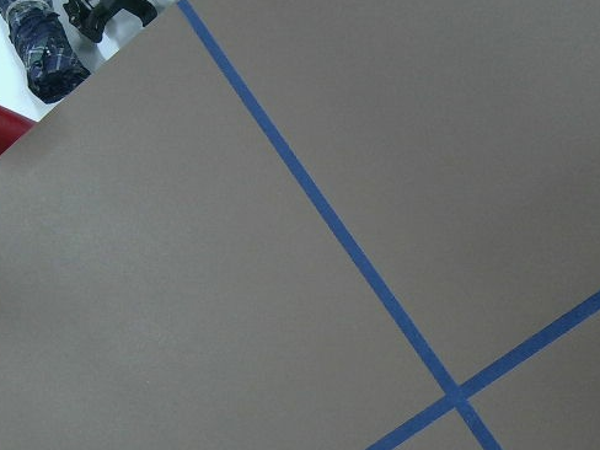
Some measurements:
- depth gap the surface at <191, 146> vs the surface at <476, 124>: 3.0 in.
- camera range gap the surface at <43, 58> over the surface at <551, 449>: 10.4 in.
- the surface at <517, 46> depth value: 16.0 in.
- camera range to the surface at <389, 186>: 16.5 in.
